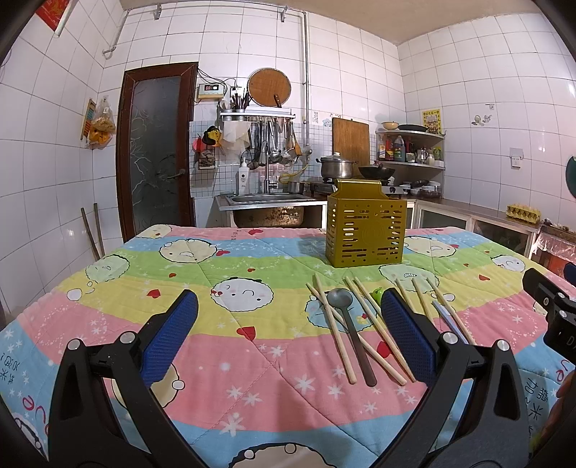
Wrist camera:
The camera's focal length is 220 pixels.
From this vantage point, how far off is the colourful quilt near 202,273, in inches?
14.6 in.
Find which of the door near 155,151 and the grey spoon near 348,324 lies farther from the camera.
The door.
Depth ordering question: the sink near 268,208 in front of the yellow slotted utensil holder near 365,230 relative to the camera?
No.
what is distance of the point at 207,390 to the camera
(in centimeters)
14.8 cm.
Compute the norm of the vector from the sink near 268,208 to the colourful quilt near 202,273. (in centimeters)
93.5 cm.
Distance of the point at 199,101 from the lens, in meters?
1.419 m.
